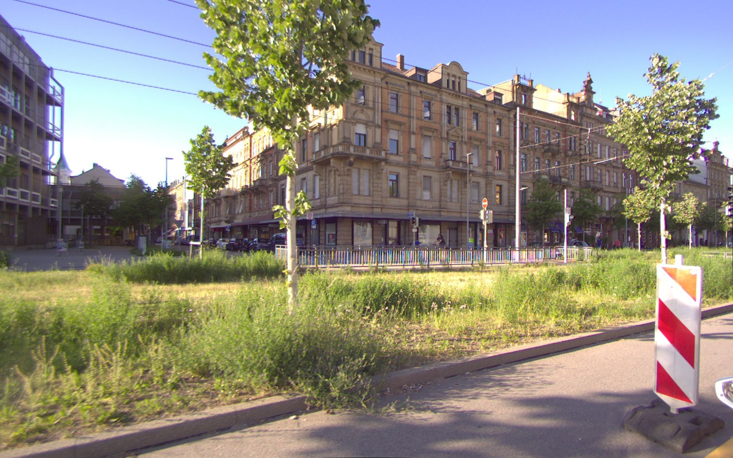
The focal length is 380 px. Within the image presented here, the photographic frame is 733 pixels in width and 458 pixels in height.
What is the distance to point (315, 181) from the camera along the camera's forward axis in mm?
37452

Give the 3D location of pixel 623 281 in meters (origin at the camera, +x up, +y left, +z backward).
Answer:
(-1.14, -6.04, -8.92)

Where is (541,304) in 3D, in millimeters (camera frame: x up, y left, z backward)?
(-1387, -3405, -7431)

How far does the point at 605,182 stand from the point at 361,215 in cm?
4423

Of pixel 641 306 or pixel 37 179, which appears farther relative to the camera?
pixel 37 179

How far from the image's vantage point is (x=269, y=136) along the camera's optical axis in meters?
4.70

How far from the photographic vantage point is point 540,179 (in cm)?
4007

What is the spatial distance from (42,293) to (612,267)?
14500 millimetres

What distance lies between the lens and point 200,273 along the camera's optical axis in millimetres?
12477

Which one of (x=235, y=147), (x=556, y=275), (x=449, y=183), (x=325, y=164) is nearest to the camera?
(x=556, y=275)

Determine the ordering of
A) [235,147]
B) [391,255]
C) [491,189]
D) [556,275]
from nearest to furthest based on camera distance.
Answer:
[556,275] < [391,255] < [491,189] < [235,147]

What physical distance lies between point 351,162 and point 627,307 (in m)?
27.1

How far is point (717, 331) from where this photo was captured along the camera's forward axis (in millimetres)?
5987

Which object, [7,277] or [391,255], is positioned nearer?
[7,277]

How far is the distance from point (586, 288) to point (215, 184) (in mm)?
13071

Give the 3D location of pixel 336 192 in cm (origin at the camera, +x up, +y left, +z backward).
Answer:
(338, 292, -3323)

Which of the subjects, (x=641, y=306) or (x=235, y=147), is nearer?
(x=641, y=306)

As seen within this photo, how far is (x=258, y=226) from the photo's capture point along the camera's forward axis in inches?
1936

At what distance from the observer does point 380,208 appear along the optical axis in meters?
35.1

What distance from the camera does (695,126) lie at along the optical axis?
30.1 feet

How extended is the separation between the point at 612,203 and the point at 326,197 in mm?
40309

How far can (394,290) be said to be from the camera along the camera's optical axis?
24.1 ft

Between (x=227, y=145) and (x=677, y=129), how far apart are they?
61515 mm
